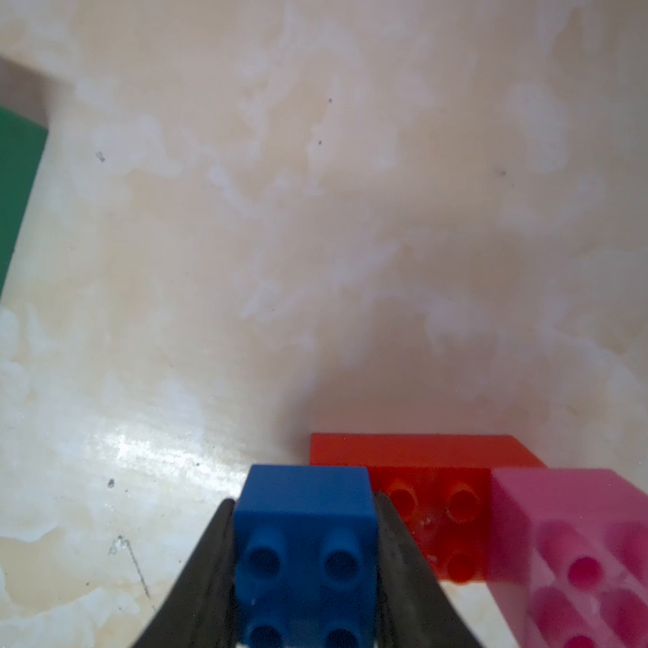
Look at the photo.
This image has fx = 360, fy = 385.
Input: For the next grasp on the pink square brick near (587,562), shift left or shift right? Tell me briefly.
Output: Right, that's it.
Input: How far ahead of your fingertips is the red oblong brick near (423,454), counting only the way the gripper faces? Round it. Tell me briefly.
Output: Still 1 cm.
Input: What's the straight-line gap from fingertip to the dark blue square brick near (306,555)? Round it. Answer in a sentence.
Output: The gap is 2 cm.
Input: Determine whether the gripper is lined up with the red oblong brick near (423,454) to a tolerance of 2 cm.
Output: no
